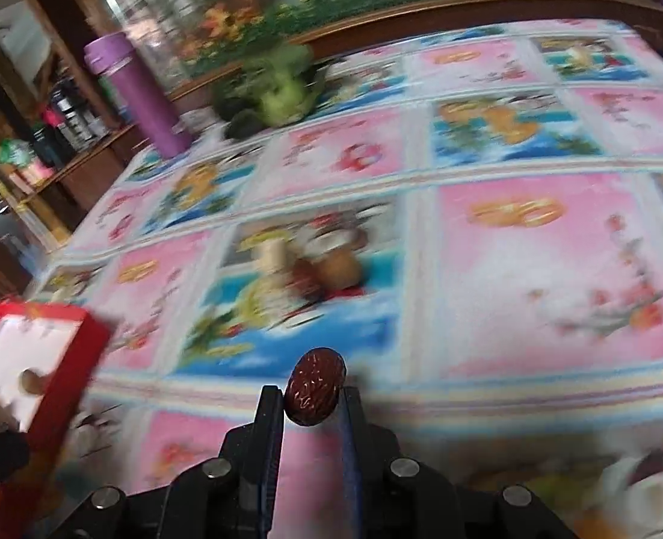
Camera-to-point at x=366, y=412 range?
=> 13.7 cm
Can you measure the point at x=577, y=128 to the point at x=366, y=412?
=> 24.8 cm
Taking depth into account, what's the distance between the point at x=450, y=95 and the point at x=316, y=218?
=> 19.6 cm
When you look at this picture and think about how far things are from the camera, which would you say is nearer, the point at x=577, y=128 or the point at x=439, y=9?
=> The point at x=577, y=128
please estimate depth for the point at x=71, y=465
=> 16.1 cm
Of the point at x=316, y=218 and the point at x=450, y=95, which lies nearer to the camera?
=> The point at x=316, y=218
